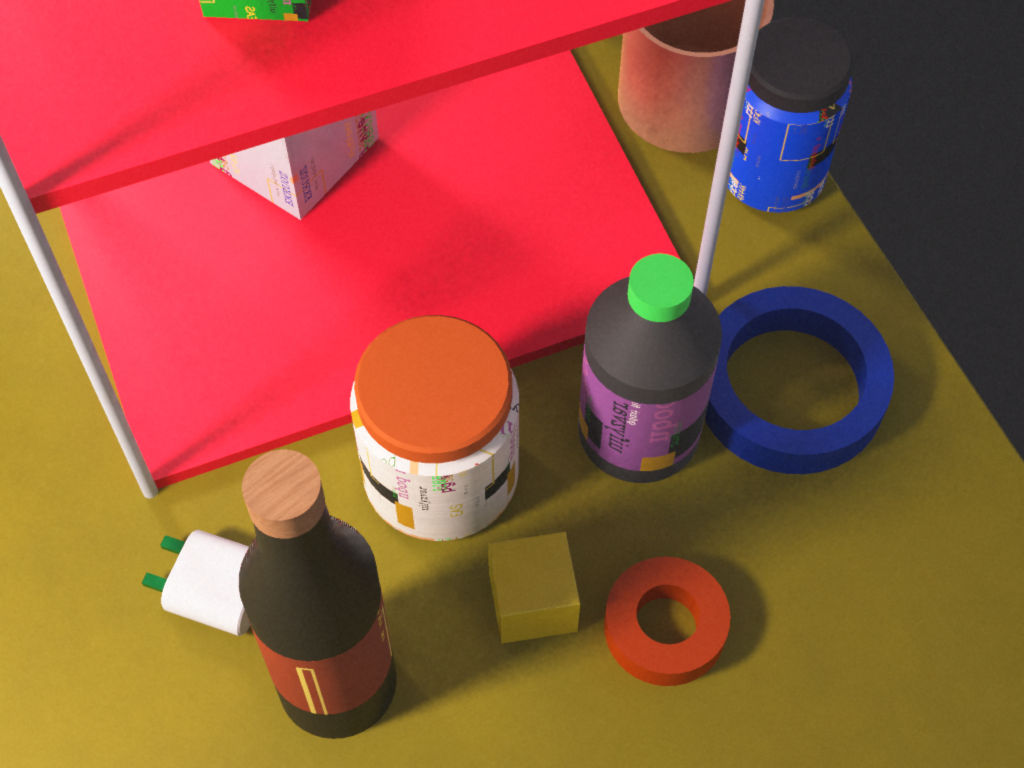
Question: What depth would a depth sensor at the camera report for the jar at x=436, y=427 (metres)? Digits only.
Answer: 0.778

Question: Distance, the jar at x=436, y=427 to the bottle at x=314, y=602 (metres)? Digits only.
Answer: 0.133

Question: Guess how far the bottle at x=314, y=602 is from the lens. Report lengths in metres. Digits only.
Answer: 0.675

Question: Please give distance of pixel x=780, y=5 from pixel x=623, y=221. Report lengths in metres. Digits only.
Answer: 1.408

